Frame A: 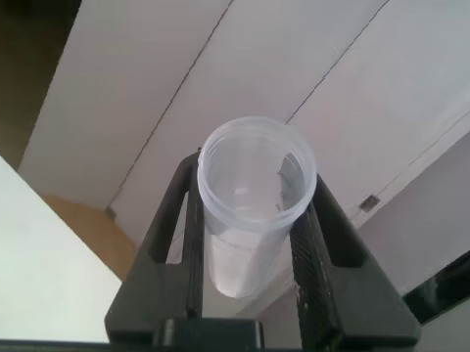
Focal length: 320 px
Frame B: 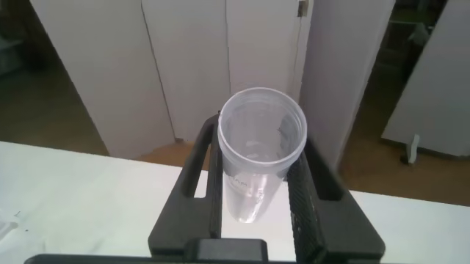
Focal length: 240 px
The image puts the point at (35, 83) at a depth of 96.8 inches.
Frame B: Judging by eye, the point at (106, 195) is 16.5 inches from the camera.
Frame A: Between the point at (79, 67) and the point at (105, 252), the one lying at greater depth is the point at (105, 252).
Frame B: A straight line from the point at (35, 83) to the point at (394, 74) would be 137.5 inches long.
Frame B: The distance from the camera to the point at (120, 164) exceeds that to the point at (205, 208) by 15.7 inches.
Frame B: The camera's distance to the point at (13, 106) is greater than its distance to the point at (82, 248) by 71.5 inches.
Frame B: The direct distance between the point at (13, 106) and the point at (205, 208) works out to 114.6 inches.
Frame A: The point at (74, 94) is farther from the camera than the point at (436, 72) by 14.5 inches.
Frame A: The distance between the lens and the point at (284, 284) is 35.5 inches.
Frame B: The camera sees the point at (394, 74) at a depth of 81.2 inches.
